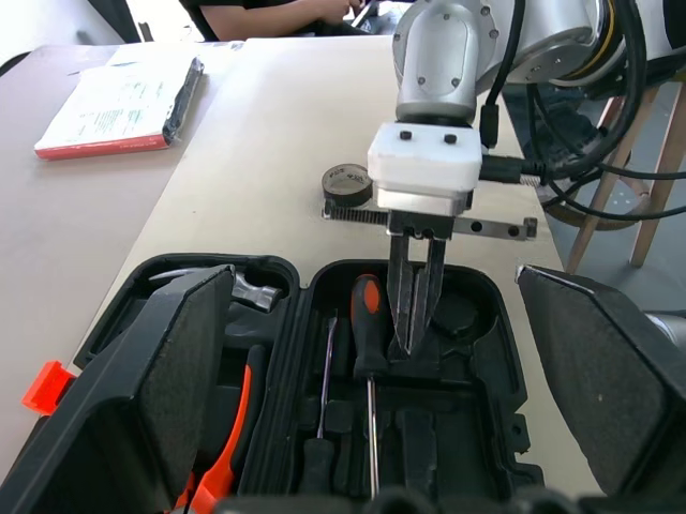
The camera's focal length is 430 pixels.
Of the tape roll at 349,183 and the spot at 316,288, which has the smaller depth?
Closer: the spot at 316,288

How far from the camera would you say the spot at 575,345 is?
I'd say 79 millimeters.

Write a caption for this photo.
A robot gripper reaches down into an open black case of hand tools on a table.

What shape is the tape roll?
Round, like a short cylinder

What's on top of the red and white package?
Its white top has printed text on it.

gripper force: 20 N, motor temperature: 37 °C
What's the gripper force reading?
The gripper force reads 20 N.

